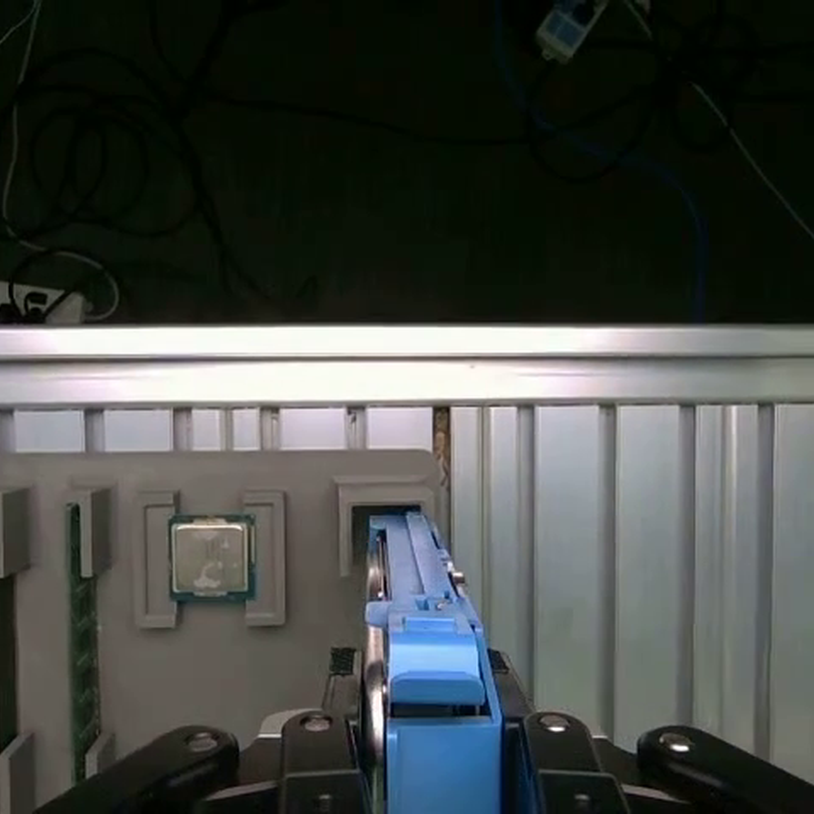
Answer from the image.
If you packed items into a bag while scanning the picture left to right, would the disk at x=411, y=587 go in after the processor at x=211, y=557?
yes
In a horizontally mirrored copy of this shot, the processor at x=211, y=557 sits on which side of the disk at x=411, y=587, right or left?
right
